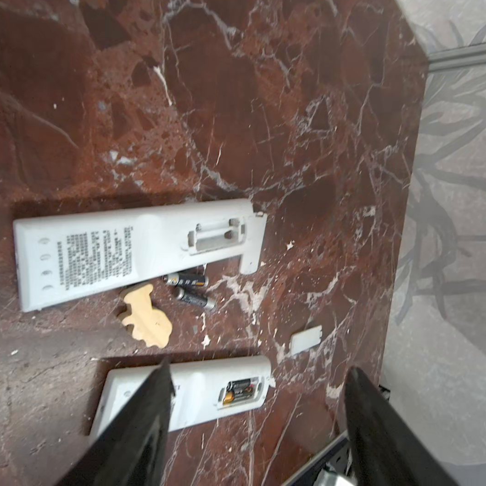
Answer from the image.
fingertip move to the batteries at pixel (240, 391): left: 0.01 m, down: 0.20 m and forward: 0.14 m
